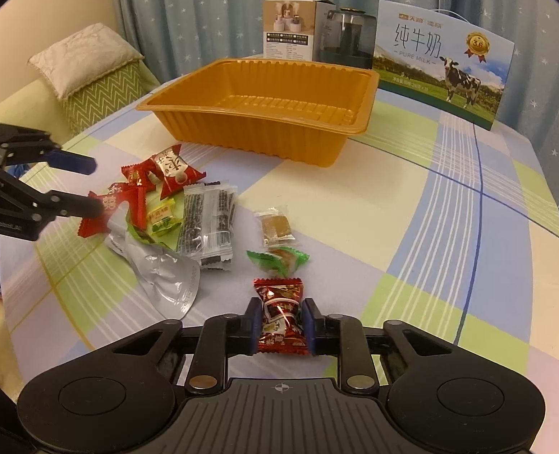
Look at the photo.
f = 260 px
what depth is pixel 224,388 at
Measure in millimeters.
The depth is 55 millimeters.
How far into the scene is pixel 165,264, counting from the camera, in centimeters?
Estimated at 17.4 centimeters.
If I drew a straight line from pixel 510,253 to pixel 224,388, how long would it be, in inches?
Best guess: 11.0 inches.
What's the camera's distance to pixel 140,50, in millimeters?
Around 1074 millimeters.
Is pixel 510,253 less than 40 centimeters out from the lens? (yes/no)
yes
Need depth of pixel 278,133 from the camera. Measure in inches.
10.0 inches, roughly.
